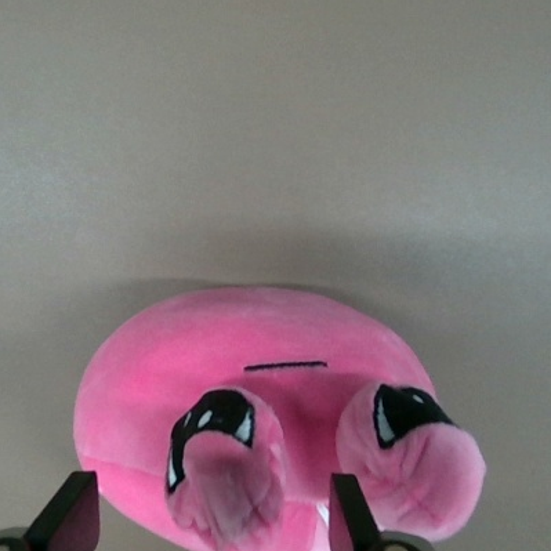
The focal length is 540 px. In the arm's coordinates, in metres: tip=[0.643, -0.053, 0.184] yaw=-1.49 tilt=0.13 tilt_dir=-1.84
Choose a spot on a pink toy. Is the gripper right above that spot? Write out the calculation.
Pink toy: pixel (224, 402)
Going straight down, the gripper lands at: (210, 496)
Offset right in the picture ≈ 0.007 m
Offset up in the picture ≈ 0.026 m
Picture right, in the arm's axes = (cos(yaw), sin(yaw)) = (cos(-1.49), sin(-1.49)) = (0.081, -0.997)
Picture up, in the arm's axes = (-sin(yaw), cos(yaw)) = (0.997, 0.081)
Move = offset right × picture right + offset up × picture up = 0.007 × (0.081, -0.997) + 0.026 × (0.997, 0.081) = (0.026, -0.005) m
New position = tip + move = (0.643, -0.053) + (0.026, -0.005) = (0.669, -0.058) m
Distance to move = √(0.026² + (-0.005)²) = 0.026 m
Lined up (within 0.02 m)? 0.026 ≥ 0.02, so no
